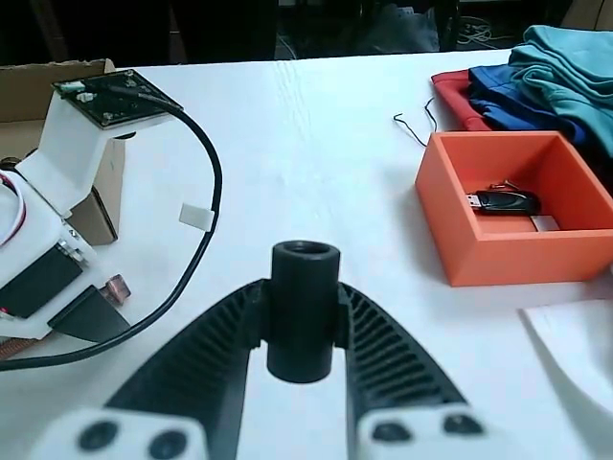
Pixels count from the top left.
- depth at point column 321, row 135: 37.6 cm
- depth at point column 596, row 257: 26.9 cm
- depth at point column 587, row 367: 24.6 cm
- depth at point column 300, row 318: 12.7 cm
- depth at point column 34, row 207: 17.9 cm
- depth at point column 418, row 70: 45.3 cm
